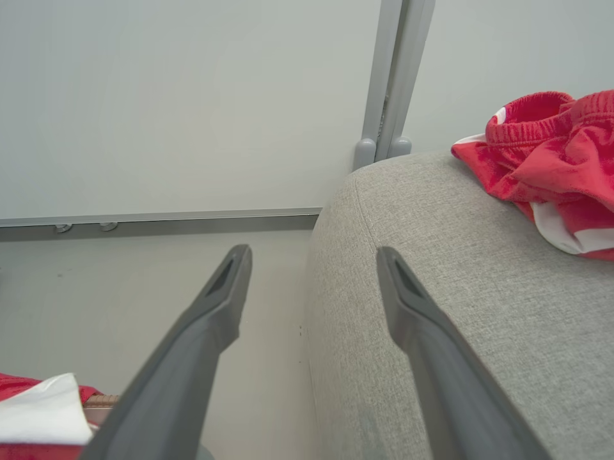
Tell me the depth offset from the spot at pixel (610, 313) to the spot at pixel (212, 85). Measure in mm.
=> 361
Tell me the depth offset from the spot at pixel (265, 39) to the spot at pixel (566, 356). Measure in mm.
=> -342
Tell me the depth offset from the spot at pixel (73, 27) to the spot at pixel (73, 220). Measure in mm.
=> 200
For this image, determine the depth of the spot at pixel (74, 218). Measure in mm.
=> 651
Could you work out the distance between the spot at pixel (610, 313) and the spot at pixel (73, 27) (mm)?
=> 674
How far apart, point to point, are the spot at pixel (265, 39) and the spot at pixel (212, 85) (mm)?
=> 111
